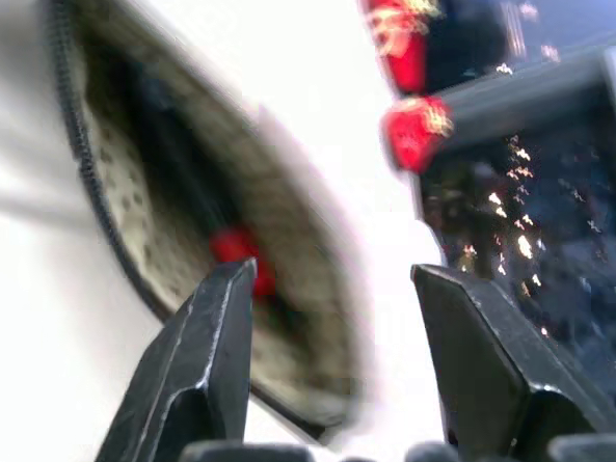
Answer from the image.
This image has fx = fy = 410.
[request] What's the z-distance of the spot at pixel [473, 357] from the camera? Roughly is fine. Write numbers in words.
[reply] three inches
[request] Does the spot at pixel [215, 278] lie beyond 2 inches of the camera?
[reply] yes
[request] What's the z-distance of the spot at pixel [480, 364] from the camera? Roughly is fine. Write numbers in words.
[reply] three inches
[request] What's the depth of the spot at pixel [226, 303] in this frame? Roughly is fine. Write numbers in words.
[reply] three inches
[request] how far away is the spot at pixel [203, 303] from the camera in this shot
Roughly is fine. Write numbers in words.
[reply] three inches
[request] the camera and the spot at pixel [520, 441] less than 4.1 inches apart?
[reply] yes
